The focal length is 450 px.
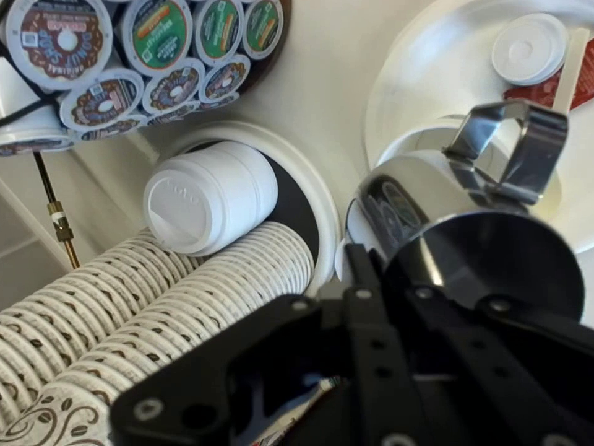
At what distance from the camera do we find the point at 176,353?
1.001ft

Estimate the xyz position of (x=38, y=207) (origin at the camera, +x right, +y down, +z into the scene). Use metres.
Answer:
(-0.298, -0.018, 0.514)

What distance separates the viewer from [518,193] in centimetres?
15.4

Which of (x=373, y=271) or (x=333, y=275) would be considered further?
(x=333, y=275)

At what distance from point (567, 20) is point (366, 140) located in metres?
0.168

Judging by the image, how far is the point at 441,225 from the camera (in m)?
0.140

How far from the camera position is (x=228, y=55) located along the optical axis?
0.335m

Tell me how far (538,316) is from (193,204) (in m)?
0.308

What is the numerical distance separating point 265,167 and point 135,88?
0.190 meters

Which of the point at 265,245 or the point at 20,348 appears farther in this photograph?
the point at 265,245

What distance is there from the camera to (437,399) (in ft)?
0.297

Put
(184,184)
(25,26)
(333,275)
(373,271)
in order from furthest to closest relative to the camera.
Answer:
(333,275) → (184,184) → (25,26) → (373,271)

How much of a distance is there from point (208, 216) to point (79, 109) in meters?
0.150

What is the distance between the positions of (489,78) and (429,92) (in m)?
0.046

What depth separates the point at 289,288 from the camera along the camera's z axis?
0.428m

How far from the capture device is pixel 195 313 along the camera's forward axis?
13.27 inches

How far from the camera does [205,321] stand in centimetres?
33.6

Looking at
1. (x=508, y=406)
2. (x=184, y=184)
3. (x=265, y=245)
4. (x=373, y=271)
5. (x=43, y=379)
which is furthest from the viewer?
(x=265, y=245)

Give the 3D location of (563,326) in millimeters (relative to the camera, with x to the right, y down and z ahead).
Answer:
(65, 25, 113)

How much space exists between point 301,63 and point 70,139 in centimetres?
22.6

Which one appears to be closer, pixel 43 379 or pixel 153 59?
pixel 153 59

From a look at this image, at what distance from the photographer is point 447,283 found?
0.141 m

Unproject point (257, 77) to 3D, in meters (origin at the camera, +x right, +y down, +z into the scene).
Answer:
(-0.037, -0.133, 0.415)
